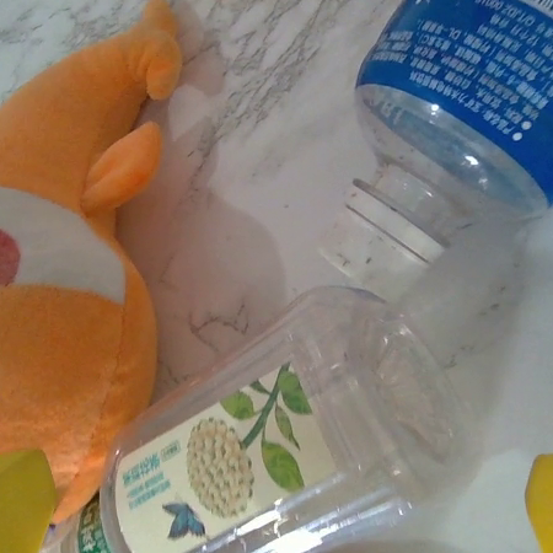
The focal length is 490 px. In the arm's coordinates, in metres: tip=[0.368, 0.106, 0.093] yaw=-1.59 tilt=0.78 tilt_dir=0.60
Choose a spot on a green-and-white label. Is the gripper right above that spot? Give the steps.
Green-and-white label: pixel (251, 450)
Going straight down, the gripper lands at: (320, 468)
Gap right in the image: about -0.019 m
Gap up in the image: about 0.003 m
Image right, in the arm's axes = (cos(yaw), sin(yaw)) = (cos(-1.59), sin(-1.59)) = (-0.019, -1.000)
Image up, in the arm's axes = (-sin(yaw), cos(yaw)) = (1.000, -0.019)
Move = gap right * image right + gap up * image up = -0.019 * (-0.019, -1.000) + 0.003 * (1.000, -0.019) = (0.003, 0.019) m
Target = tip + move = (0.368, 0.106) + (0.003, 0.019) = (0.371, 0.125) m
Distance to move = sqrt(0.003^2 + 0.019^2) = 0.019 m
Lined up (within 0.02 m)? 0.019 < 0.02, so yes
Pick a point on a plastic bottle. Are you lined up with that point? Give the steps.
Plastic bottle: pixel (493, 96)
Going straight down, the gripper lands at: (320, 468)
Gap right in the image: about 0.040 m
Gap up in the image: about 0.078 m
Image right, in the arm's axes = (cos(yaw), sin(yaw)) = (cos(-1.59), sin(-1.59)) = (-0.019, -1.000)
Image up, in the arm's axes = (-sin(yaw), cos(yaw)) = (1.000, -0.019)
Move = gap right * image right + gap up * image up = 0.040 * (-0.019, -1.000) + 0.078 * (1.000, -0.019) = (0.077, -0.041) m
Target = tip + move = (0.368, 0.106) + (0.077, -0.041) = (0.445, 0.065) m
Distance to move = sqrt(0.077^2 + (-0.041)^2) = 0.087 m
Lined up (within 0.02 m)? 0.087 >= 0.02, so no
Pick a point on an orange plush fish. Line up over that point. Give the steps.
Orange plush fish: pixel (26, 327)
Going straight down, the gripper lands at: (320, 468)
Gap right in the image: about -0.093 m
Gap up in the image: about 0.034 m
Image right, in the arm's axes = (cos(yaw), sin(yaw)) = (cos(-1.59), sin(-1.59)) = (-0.019, -1.000)
Image up, in the arm's axes = (-sin(yaw), cos(yaw)) = (1.000, -0.019)
Move = gap right * image right + gap up * image up = -0.093 * (-0.019, -1.000) + 0.034 * (1.000, -0.019) = (0.036, 0.092) m
Target = tip + move = (0.368, 0.106) + (0.036, 0.092) = (0.404, 0.198) m
Distance to move = sqrt(0.036^2 + 0.092^2) = 0.099 m
Lined up already (within 0.02 m)? 0.099 >= 0.02, so no
